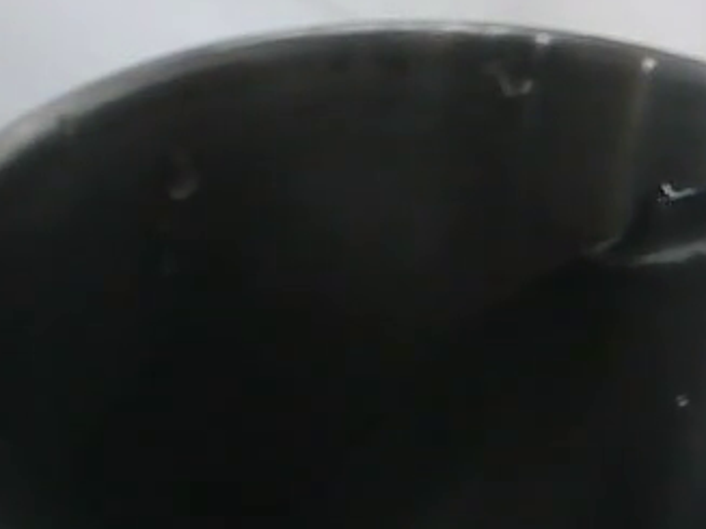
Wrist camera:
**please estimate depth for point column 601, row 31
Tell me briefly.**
The distance from the camera to point column 601, row 31 is 50 cm.

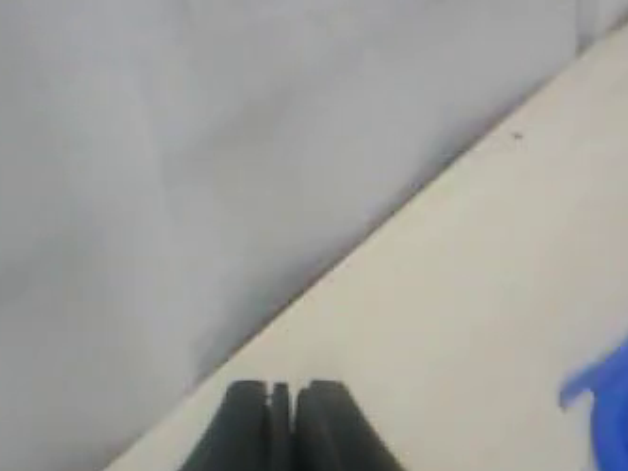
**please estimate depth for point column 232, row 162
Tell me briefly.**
The distance from the camera to point column 232, row 162 is 49 cm.

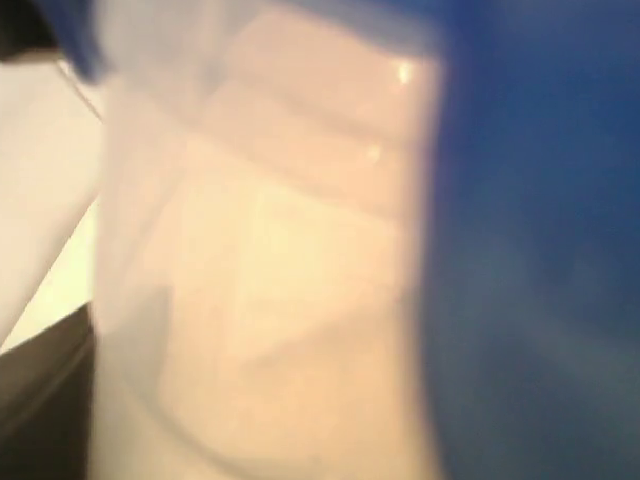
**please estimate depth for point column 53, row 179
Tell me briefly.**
The distance from the camera to point column 53, row 179 is 56 cm.

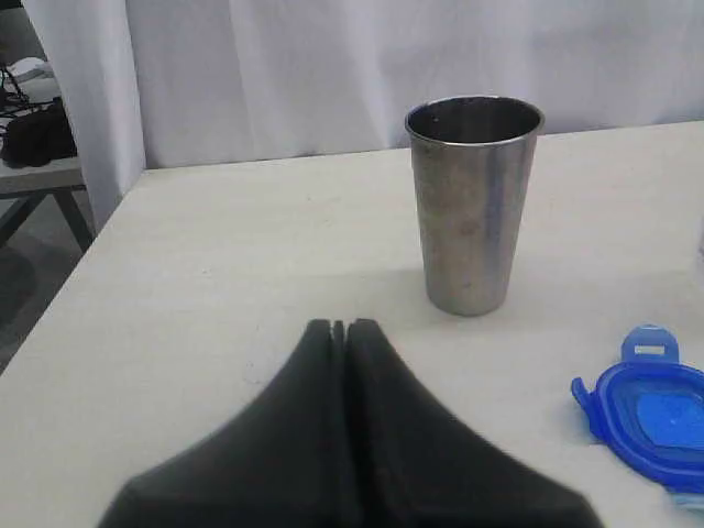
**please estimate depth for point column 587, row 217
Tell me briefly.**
The distance from the camera to point column 587, row 217 is 50 cm.

